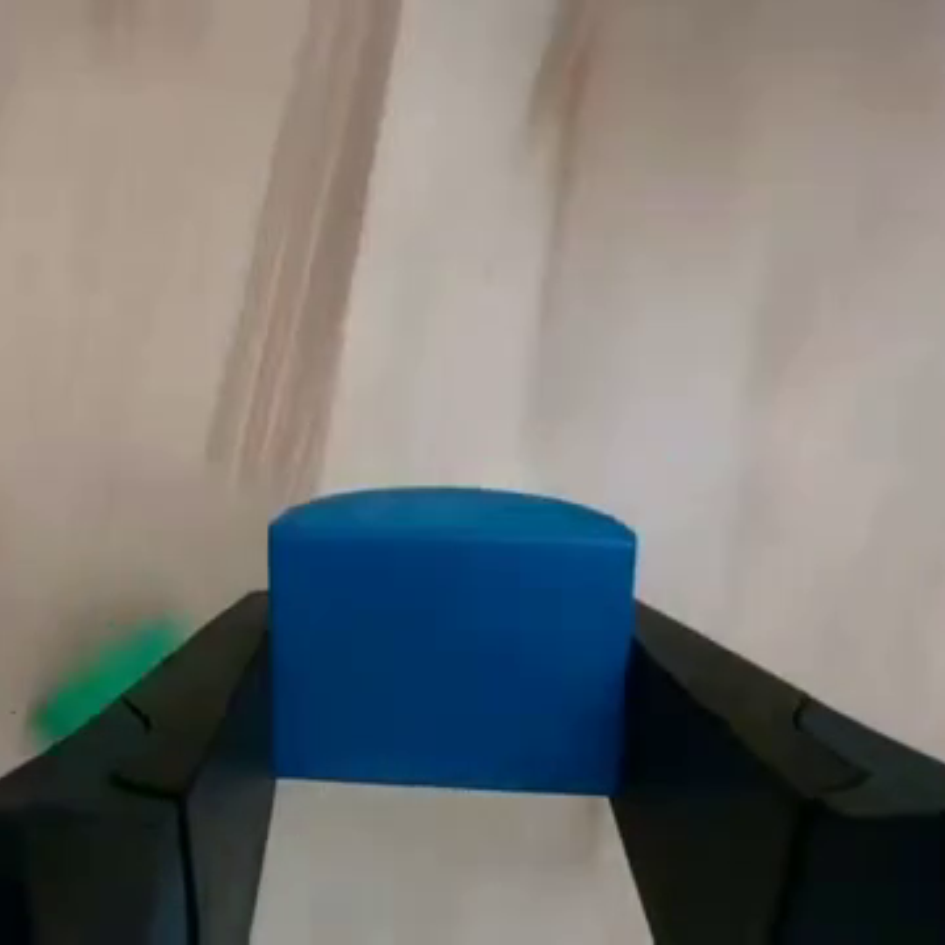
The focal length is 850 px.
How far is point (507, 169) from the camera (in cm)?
19.4
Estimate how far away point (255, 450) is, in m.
0.187
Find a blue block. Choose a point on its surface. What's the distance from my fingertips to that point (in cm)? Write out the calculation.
Where the fingertips would meet: at (437, 621), depth ≈ 10.9 cm
Blue block: at (447, 589), depth ≈ 8.5 cm
Ahead = object depth - fingertip depth = 8.5 - 10.9 = -2.4 cm
Right of the fingertips ≈ -0.1 cm
Down from the fingertips ≈ -0.7 cm
Straight-line distance = √(ahead² + right² + down²) = √((-2.4)² + (-0.1)² + (-0.7)²) = 2.5 cm
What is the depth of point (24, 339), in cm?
19.0
